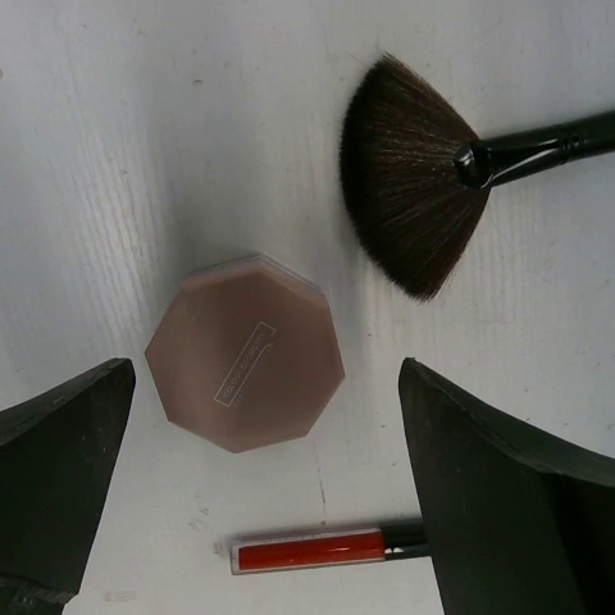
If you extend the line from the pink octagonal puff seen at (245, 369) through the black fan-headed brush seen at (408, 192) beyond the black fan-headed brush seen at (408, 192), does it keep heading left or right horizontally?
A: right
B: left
A: right
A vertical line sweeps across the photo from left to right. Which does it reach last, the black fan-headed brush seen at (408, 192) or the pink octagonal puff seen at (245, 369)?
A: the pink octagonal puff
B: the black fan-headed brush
B: the black fan-headed brush
